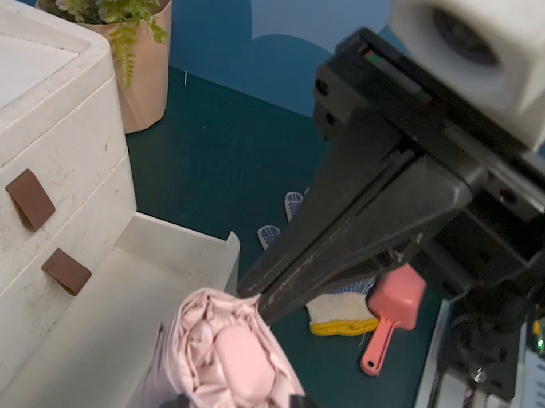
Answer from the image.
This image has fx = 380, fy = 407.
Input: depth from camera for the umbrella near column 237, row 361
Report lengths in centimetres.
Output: around 10.1 centimetres
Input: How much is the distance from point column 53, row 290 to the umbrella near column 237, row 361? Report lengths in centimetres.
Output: around 24.9 centimetres
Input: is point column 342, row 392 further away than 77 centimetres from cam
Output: no
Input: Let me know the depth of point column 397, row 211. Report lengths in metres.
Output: around 0.122 metres
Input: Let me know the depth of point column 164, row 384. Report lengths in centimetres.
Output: around 9.8 centimetres
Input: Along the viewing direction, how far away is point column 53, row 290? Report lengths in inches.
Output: around 11.4 inches
